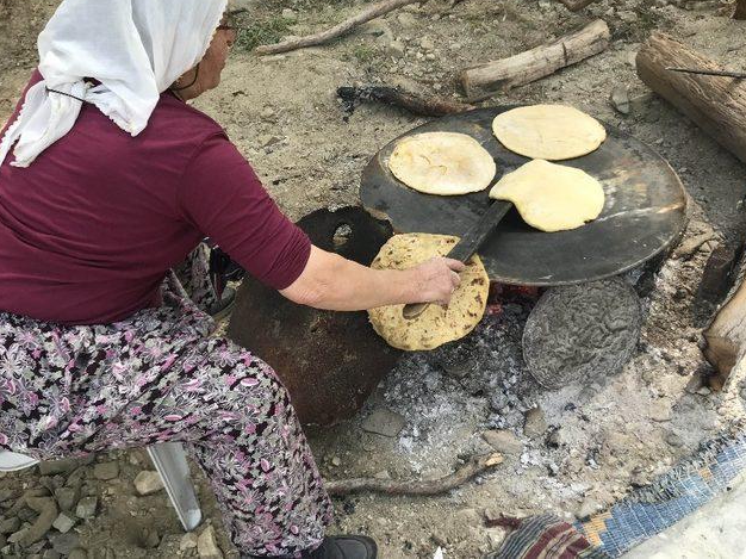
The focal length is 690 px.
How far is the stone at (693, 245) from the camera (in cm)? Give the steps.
Opposite edges: (675, 258), (707, 233)
True size ≈ 18.6 cm
Apparent size = √((707 - 675)² + (258 - 233)²) = 41 px
Distance from the camera = focal length × true size / apparent size = 690 × 18.6 / 41 = 313.0 cm
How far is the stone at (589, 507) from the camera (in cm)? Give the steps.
Opposite edges: (597, 499), (578, 519)
True size ≈ 9.1 cm
Apparent size = √((597 - 578)² + (519 - 499)²) = 28 px
Distance from the camera = focal length × true size / apparent size = 690 × 9.1 / 28 = 224.2 cm
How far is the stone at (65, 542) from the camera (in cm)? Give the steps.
Opposite edges: (50, 542), (81, 542)
True size ≈ 10.5 cm
Apparent size = 81 - 50 = 31 px
Distance from the camera = focal length × true size / apparent size = 690 × 10.5 / 31 = 233.7 cm
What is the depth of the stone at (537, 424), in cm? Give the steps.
Opposite edges: (535, 407), (535, 438)
True size ≈ 11.5 cm
Apparent size = 438 - 407 = 31 px
Distance from the camera = focal length × true size / apparent size = 690 × 11.5 / 31 = 256.0 cm
